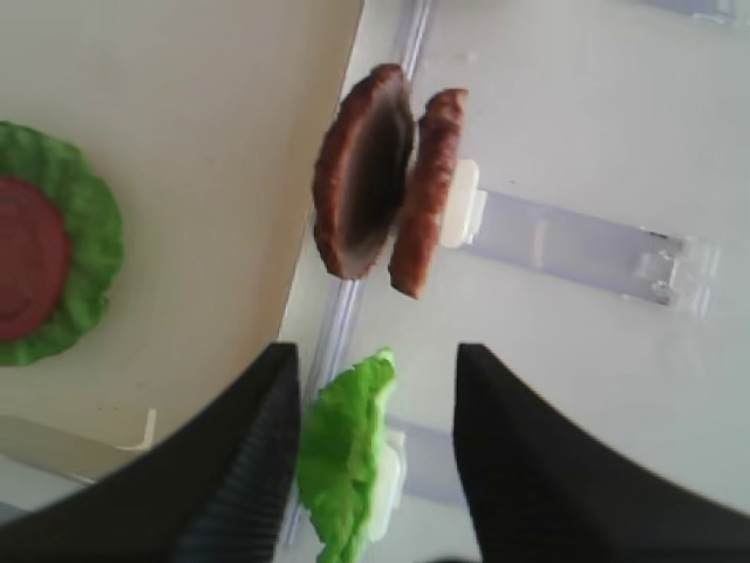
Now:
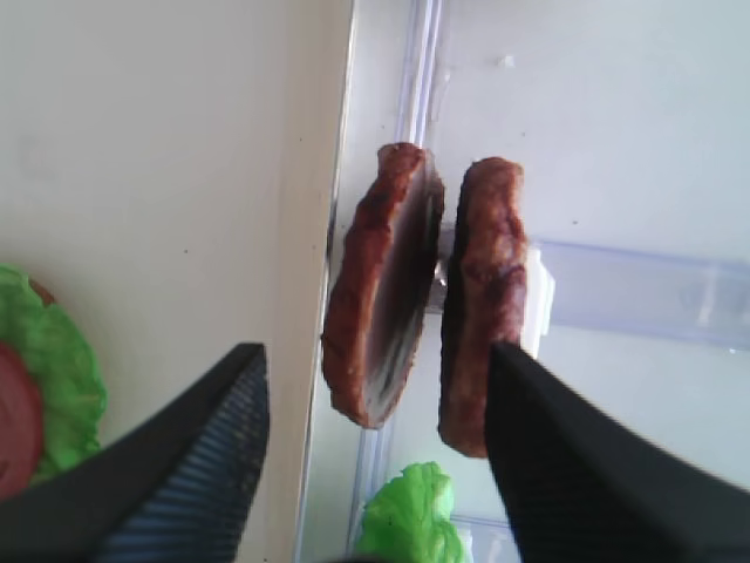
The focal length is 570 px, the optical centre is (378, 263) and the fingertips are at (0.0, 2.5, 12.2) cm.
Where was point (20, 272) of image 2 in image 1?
[79, 150]
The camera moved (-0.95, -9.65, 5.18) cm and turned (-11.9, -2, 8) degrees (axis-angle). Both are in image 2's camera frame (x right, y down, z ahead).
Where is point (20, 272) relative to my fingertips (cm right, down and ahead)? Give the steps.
In image 1: (79, 150)
Lens distortion: small
With the camera's turn undone = (79, 150) rotated by (11.9, 2, -8) degrees = (66, 68)
Disparity in y = 68 - 272 = -204 px
Pixels from centre = 68 - 263 = -195 px
Depth = (focal length * move down - pixels from centre * move ahead) / disparity = (570 * (-9.65) - (-195) * 5.18) / (-204) = (-5500.5 - (-1010.1)) / (-204) = -4490.4 / (-204) = 22.0 cm
Right of the camera ≈ -13.6 cm
Down from the camera ≈ 0.3 cm
Offset = (right, down, depth) - fingertips = (-13.6, 0.3, 22.0) - (0.0, 2.5, 12.2) = (-13.6, -2.2, 9.8) cm
If I closed now, would that point be between the fingertips? no
